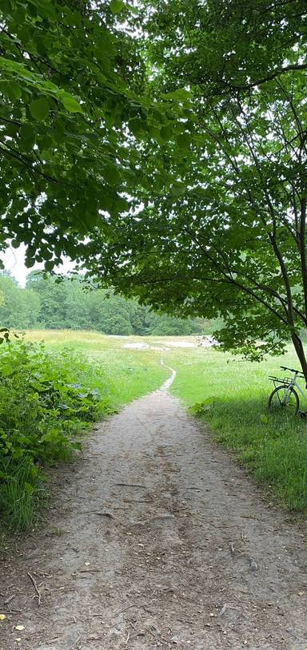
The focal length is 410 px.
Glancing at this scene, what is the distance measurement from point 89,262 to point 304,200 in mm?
4391

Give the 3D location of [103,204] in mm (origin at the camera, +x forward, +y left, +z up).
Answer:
(3666, 444, 1068)

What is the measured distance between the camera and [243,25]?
5.89 metres

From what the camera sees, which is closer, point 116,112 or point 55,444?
point 116,112

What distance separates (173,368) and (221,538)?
25.4 m

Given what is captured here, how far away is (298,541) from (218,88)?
21.7 ft

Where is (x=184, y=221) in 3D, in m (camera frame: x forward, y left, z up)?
(6.97, -0.52, 1.75)

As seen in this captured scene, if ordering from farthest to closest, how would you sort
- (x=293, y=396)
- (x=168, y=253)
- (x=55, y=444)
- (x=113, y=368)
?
(x=113, y=368), (x=293, y=396), (x=168, y=253), (x=55, y=444)

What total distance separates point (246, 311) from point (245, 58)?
521cm

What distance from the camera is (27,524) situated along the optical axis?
14.0 feet

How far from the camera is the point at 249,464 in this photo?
21.9 ft

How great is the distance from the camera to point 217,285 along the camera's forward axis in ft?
28.7

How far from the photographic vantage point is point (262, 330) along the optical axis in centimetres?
1000

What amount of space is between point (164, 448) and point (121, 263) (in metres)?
3.74

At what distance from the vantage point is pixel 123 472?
21.0 feet

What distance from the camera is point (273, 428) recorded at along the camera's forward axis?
28.4ft

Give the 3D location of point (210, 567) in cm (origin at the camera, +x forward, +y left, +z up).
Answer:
(377, -52, -222)

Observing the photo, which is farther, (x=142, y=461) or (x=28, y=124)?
(x=142, y=461)

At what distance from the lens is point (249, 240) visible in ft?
25.5

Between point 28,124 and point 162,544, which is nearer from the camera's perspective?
point 28,124

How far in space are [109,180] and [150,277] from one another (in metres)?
5.17

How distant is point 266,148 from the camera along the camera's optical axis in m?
9.35

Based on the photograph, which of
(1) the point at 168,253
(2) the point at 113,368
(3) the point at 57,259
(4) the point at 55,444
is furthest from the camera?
(2) the point at 113,368
